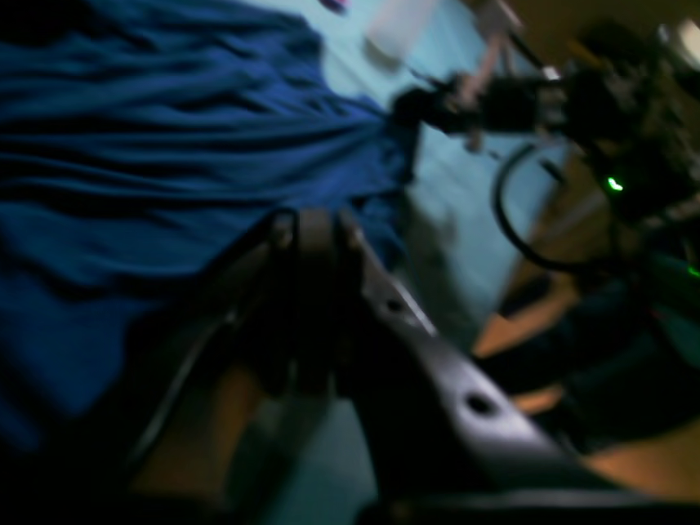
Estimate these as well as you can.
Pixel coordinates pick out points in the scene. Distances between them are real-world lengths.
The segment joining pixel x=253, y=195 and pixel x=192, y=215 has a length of 57 millimetres.
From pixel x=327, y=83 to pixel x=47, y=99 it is 317 millimetres.
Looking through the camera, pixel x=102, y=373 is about 229 millimetres away.
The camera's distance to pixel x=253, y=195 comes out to 356 millimetres.
